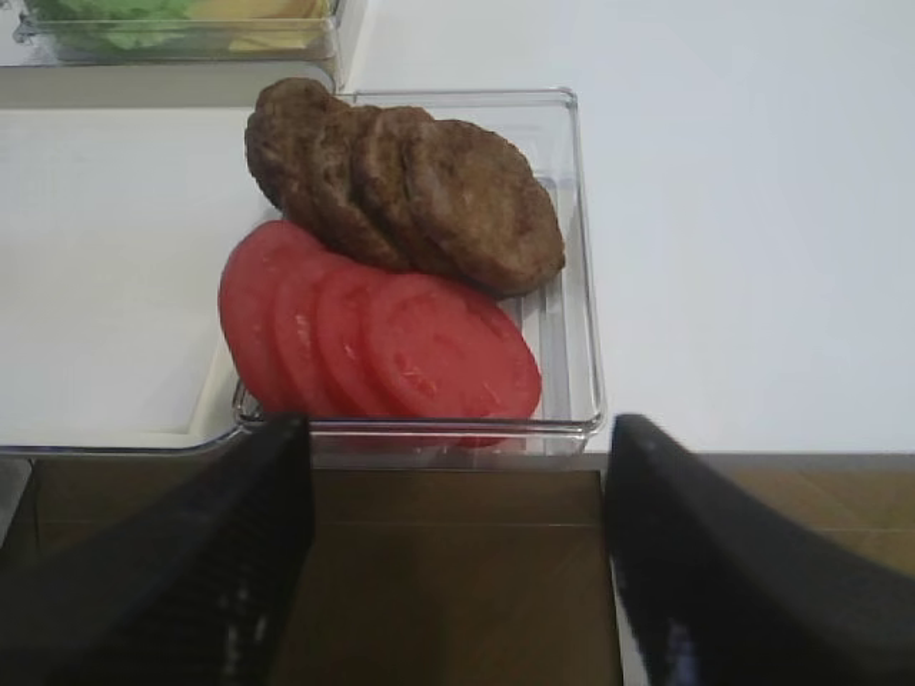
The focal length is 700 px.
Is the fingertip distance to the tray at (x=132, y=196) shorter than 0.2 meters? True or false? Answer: False.
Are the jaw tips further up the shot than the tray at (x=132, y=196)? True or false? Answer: False.
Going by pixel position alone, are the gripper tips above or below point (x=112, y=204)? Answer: Below.
